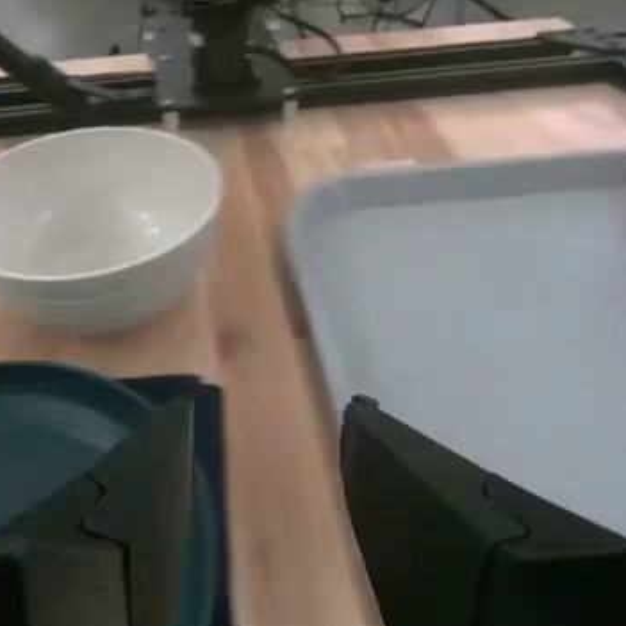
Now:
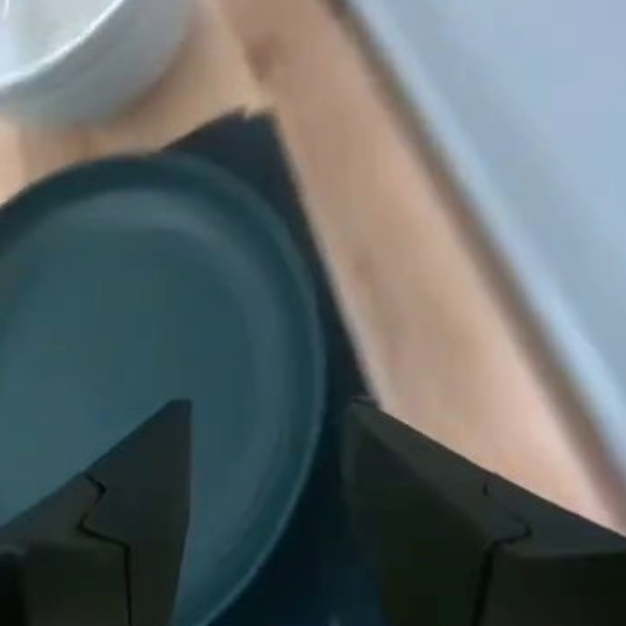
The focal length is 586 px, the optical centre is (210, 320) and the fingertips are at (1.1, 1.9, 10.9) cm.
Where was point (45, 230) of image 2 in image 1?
out of view
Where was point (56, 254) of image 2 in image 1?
out of view
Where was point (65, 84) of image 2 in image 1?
[60, 300]
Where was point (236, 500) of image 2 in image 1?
out of view
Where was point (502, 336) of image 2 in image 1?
out of view
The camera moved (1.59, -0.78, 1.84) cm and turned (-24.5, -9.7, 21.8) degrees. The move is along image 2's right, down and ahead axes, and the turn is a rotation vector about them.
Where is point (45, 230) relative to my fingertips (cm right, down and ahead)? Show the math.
Match in image 1: out of view, so can't triangulate
Depth by eye ≈ 26.2 cm
Right of the camera = (x - centre x) · depth / focal length = (45 - 210) · 26.2 / 586 = -7.4 cm
Down from the camera = (y - centre y) · depth / focal length = (230 - 320) · 26.2 / 586 = -4.0 cm
From the fingertips = (right, down, depth) - fingertips = (-7.4, -4.0, 26.2) - (1.1, 1.9, 10.9) = (-8.5, -5.9, 15.3) cm
If I closed now, would that point be between the fingertips? no
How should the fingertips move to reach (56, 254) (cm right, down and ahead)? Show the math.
Match in image 1: out of view, so can't triangulate
Depth by eye ≈ 26.3 cm
Right of the camera = (x - centre x) · depth / focal length = (56 - 210) · 26.3 / 586 = -6.9 cm
Down from the camera = (y - centre y) · depth / focal length = (254 - 320) · 26.3 / 586 = -3.0 cm
From the fingertips = (right, down, depth) - fingertips = (-6.9, -3.0, 26.3) - (1.1, 1.9, 10.9) = (-8.0, -4.9, 15.4) cm
If I closed now, would that point be between the fingertips? no
